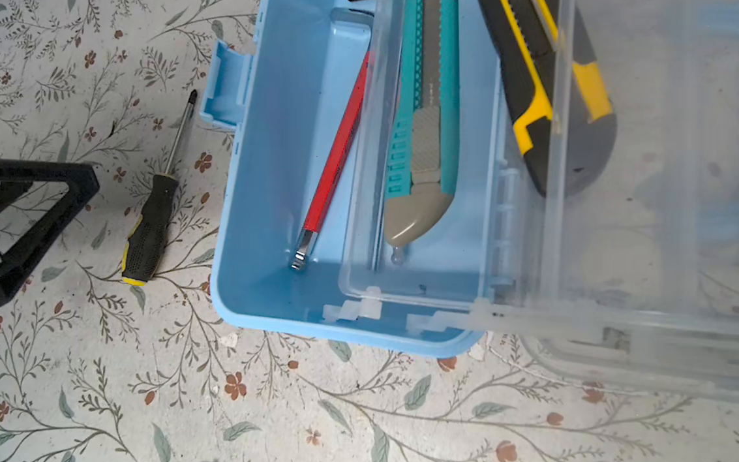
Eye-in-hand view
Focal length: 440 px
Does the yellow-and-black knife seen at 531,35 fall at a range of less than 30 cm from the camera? Yes
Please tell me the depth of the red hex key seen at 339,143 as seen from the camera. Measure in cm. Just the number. 31.3
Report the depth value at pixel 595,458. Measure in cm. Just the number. 21.8
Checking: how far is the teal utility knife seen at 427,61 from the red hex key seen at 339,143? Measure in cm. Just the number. 11.5
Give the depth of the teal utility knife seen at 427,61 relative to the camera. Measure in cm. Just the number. 21.0
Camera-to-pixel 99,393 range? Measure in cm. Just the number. 36.5
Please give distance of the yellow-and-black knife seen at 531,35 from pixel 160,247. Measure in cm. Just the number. 30.5
